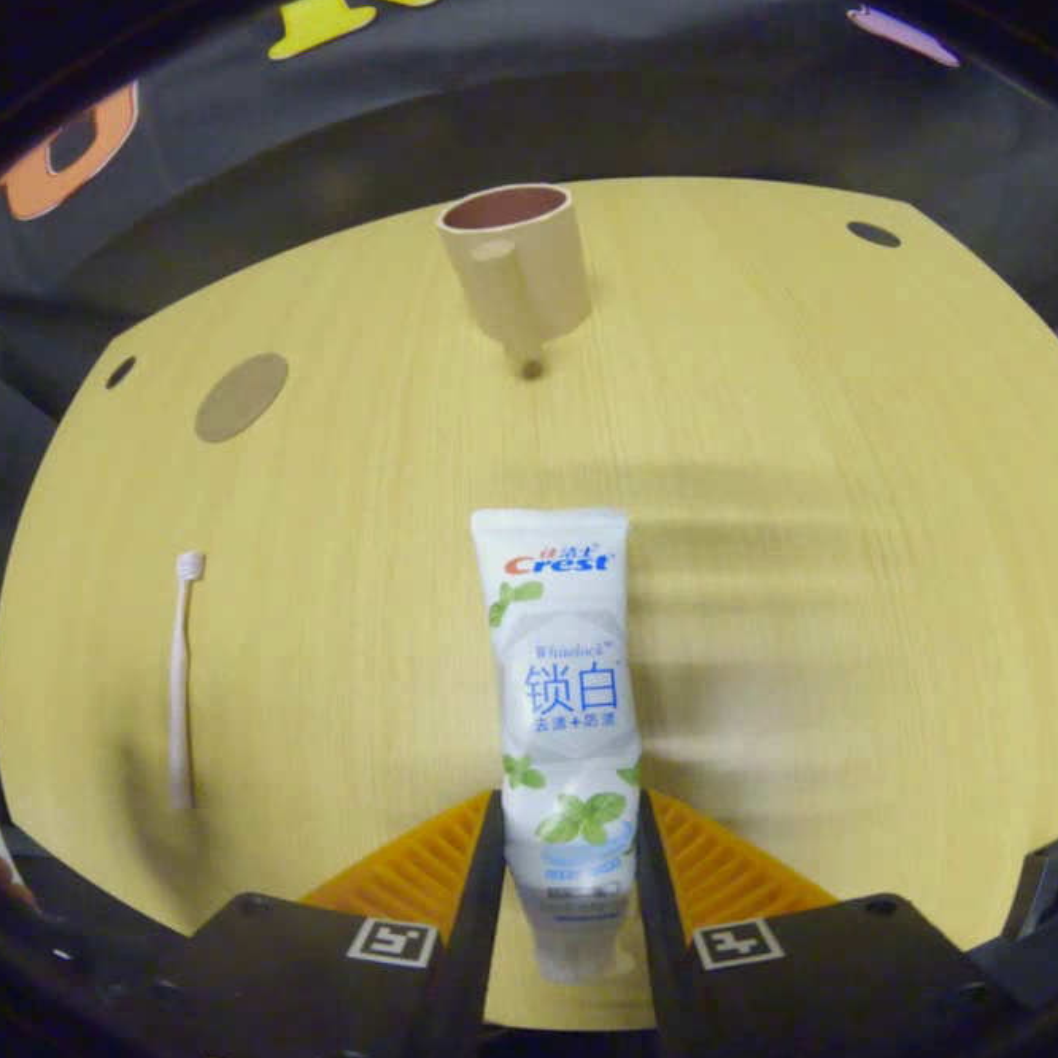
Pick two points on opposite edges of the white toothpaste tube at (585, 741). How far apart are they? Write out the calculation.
Physical size ≈ 3.3 cm
Edges: (500, 746), (638, 739)
Size in pixels = √((638 - 500)² + (746 - 739)²) = 138 px
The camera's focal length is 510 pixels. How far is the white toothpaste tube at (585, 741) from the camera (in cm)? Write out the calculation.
Distance = focal length × physical size / size in pixels = 510 × 3.3 / 138 = 12.2 cm
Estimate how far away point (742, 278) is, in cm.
30.7
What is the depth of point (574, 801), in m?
0.107
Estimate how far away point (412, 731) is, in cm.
22.6
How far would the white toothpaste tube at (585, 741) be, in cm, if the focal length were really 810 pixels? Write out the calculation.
Distance = focal length × physical size / size in pixels = 810 × 3.3 / 138 = 19.4 cm
